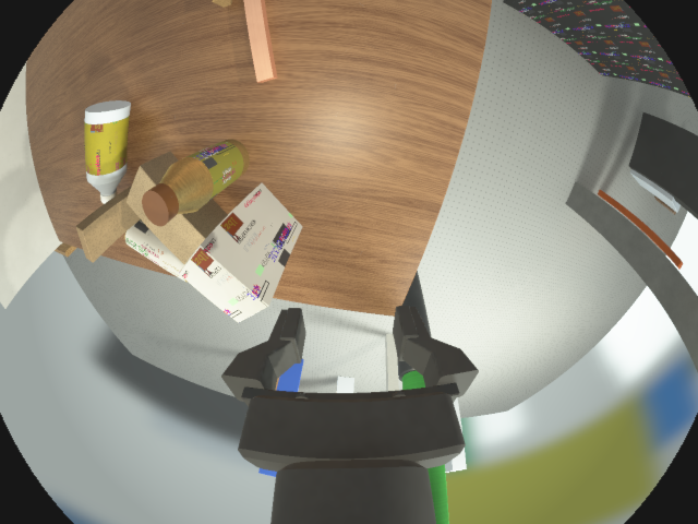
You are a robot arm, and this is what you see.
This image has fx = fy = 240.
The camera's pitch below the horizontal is 52 deg.
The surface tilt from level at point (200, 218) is 90 deg.
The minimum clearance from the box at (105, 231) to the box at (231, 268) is 0.158 meters.
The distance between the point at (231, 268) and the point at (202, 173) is 0.081 meters.
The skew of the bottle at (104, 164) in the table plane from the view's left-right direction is 64 deg.
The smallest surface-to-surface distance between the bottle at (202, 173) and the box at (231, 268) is 0.022 meters.
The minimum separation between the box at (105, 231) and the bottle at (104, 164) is 0.021 meters.
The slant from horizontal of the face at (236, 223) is 90 deg.
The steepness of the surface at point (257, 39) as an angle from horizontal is 0 deg.
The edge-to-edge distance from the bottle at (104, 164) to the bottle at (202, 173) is 0.146 meters.
